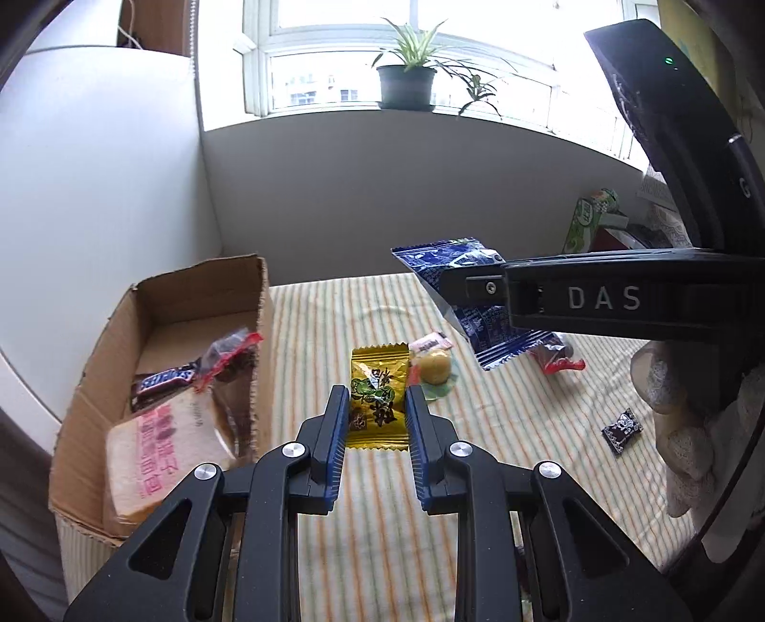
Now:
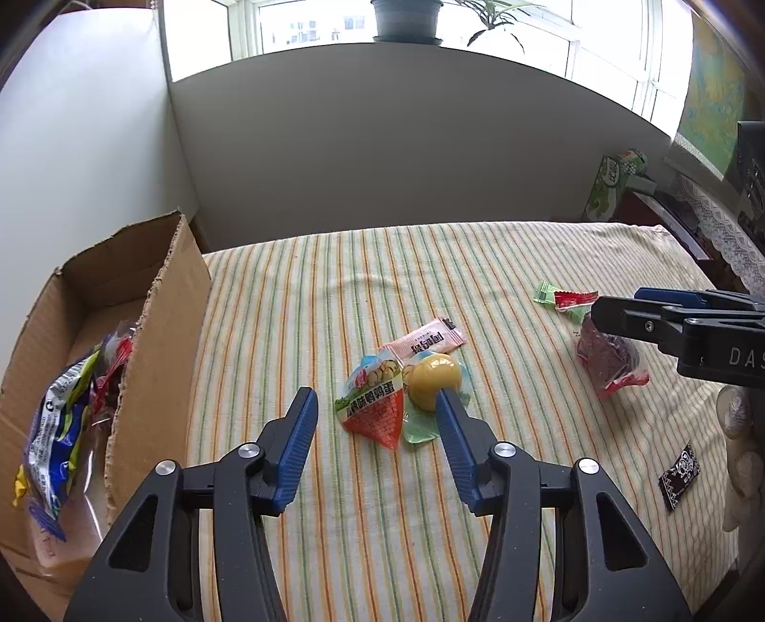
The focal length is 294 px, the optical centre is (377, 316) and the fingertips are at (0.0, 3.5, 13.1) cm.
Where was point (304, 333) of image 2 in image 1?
[349, 342]
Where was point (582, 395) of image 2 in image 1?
[533, 375]
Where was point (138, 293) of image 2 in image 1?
[204, 314]
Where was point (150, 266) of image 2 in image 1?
[219, 294]
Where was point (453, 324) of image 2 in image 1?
[445, 335]
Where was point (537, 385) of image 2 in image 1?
[500, 369]
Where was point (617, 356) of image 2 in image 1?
[553, 347]
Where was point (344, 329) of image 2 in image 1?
[377, 340]
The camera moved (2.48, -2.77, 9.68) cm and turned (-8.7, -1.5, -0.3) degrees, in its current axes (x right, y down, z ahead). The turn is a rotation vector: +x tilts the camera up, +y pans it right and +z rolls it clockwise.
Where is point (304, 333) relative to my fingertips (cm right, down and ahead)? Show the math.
Same point in image 1: (349, 342)
Lens distortion: small
Corrected for the turn = (349, 342) rotated by (8.7, 1.5, 0.3) degrees = (357, 297)
Shift in x = 357 − 304 = 53 px
Pixels from centre = 357 − 377 = -20 px
Depth = (focal length × move right − pixels from centre × move ahead) ÷ shift = (294 × 2.48 − (-20) × 9.68) ÷ 53 = (729.12 − (-193.6)) ÷ 53 = 922.72 ÷ 53 = 17.4 cm
Right of the camera = (x − centre x) × depth ÷ focal length = (304 − 377) × 17.4 ÷ 294 = -4.3 cm
Down from the camera = (y − centre y) × depth ÷ focal length = (333 − 316) × 17.4 ÷ 294 = 1.0 cm
Offset = (right, down, depth) − fingertips = (-4.3, 1.0, 17.4) − (0.0, 3.5, 13.1) = (-4.3, -2.5, 4.3) cm
Between the fingers? no
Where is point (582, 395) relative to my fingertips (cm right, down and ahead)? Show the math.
Same point in image 1: (533, 375)
Lens distortion: too large to triangulate
Depth by eye ≈ 13.9 cm
Right of the camera ≈ 12.2 cm
Down from the camera ≈ 4.7 cm
Offset = (right, down, depth) − fingertips = (12.2, 4.7, 13.9) − (0.0, 3.5, 13.1) = (12.2, 1.2, 0.8) cm
Between the fingers? no
